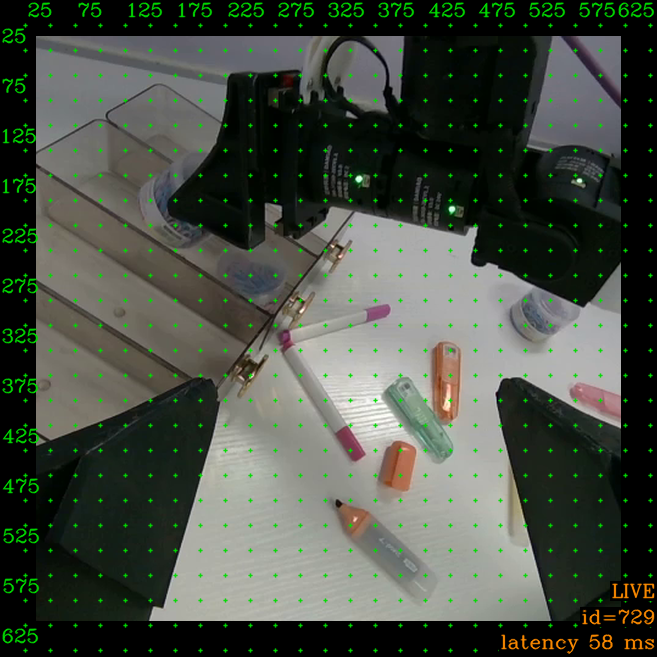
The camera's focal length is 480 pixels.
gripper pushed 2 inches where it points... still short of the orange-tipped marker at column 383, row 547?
No.
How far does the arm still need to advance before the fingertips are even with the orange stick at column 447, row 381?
Around 7.2 inches forward.
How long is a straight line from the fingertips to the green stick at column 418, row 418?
I estimate 12.0 inches.
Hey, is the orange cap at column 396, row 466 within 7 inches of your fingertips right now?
No.
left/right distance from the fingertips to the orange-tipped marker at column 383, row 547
Roughly 0.5 inches right.
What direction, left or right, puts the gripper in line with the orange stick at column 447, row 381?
My answer: right.
